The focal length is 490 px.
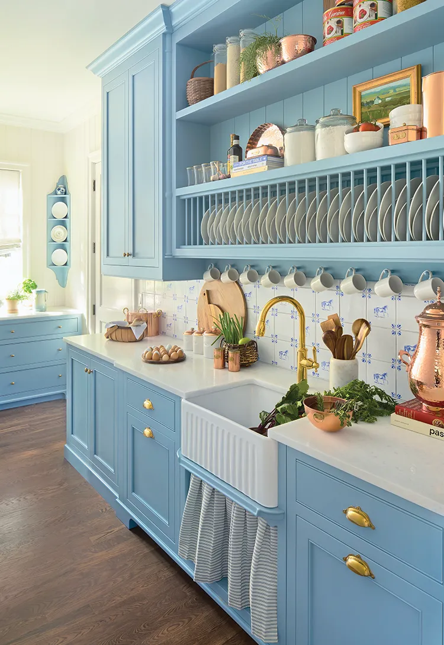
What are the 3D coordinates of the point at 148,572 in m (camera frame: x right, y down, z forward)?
(-0.33, 1.12, 2.20)

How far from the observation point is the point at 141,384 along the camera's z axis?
7.78 feet

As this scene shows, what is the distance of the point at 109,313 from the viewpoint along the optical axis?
14.1 ft

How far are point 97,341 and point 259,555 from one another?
1.91m

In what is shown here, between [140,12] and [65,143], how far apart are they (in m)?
2.57

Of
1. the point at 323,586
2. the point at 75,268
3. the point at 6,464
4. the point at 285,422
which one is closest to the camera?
the point at 323,586

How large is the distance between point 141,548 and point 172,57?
99.2 inches

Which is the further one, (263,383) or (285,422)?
(263,383)

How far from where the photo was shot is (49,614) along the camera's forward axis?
76.7 inches

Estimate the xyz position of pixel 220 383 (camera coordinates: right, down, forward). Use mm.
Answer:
(-6, 266, 2156)

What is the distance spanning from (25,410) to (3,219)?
73.5 inches

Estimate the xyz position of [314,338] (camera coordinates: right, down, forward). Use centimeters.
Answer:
(42, 7, 224)

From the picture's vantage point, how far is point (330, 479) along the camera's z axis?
4.48 ft

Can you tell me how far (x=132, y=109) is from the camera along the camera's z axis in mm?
2887

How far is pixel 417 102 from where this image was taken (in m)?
1.71

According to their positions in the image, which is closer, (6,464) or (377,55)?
(377,55)

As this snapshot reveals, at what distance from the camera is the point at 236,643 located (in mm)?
1799

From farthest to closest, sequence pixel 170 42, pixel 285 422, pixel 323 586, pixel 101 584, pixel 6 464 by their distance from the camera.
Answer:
1. pixel 6 464
2. pixel 170 42
3. pixel 101 584
4. pixel 285 422
5. pixel 323 586

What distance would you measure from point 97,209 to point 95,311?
3.11 feet

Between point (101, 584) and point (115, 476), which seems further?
point (115, 476)

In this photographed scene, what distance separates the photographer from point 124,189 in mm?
3004

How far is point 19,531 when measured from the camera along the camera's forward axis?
2.53m

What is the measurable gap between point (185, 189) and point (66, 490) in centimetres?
190
